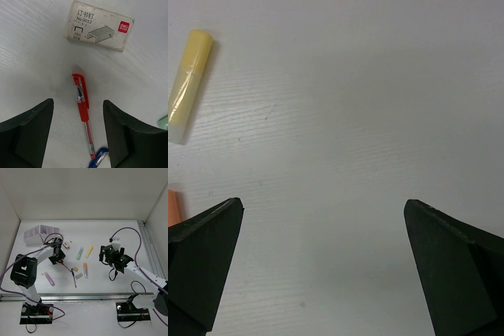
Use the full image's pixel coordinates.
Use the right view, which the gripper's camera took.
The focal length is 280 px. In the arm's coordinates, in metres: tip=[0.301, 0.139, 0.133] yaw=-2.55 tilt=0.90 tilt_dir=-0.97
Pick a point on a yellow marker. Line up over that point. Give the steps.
Yellow marker: at (185, 84)
Going straight down, the gripper lands at: (326, 193)
Gap right in the image ≈ -0.141 m
Gap up in the image ≈ 0.111 m
Image right, in the arm's axes = (cos(yaw), sin(yaw)) = (cos(-2.55), sin(-2.55)) = (-0.830, -0.558)
Image up, in the arm's axes = (-sin(yaw), cos(yaw)) = (0.558, -0.830)
Move = gap right × image right + gap up × image up = -0.141 × (-0.830, -0.558) + 0.111 × (0.558, -0.830) = (0.179, -0.013) m
New position = tip + move = (0.301, 0.139) + (0.179, -0.013) = (0.480, 0.126) m
Distance to move = √(0.179² + (-0.013)²) = 0.179 m
Already lined up (within 0.02 m)? 0.179 ≥ 0.02, so no
